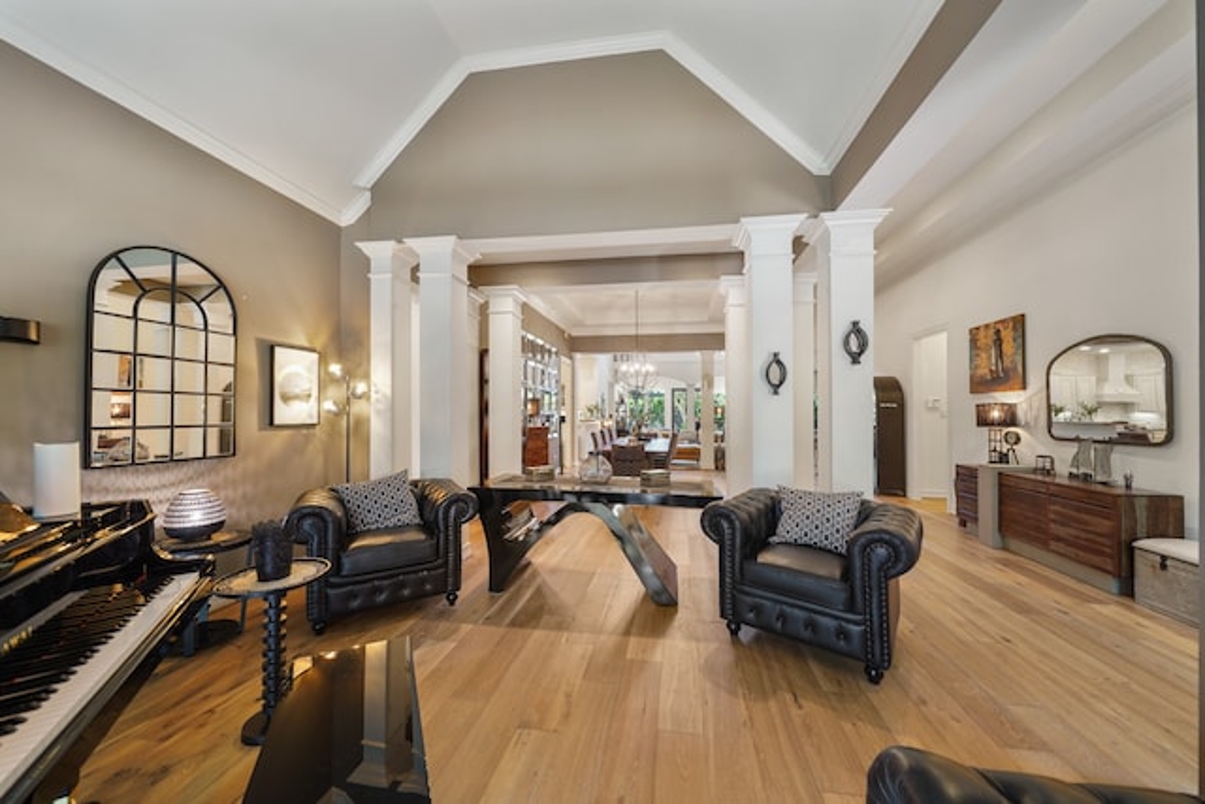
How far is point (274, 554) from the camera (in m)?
1.968
